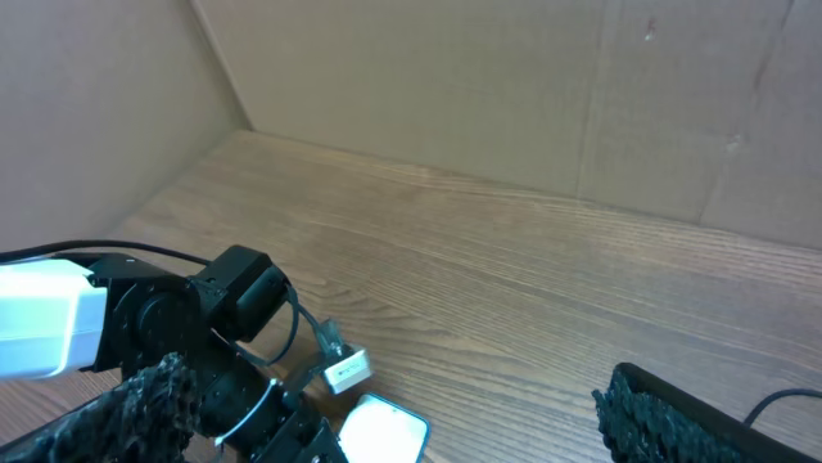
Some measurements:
The sideways and vertical offset from the gripper's axis to the phone is 0.02 metres left and 0.28 metres down.
The camera sees the phone at a depth of 0.40 metres.
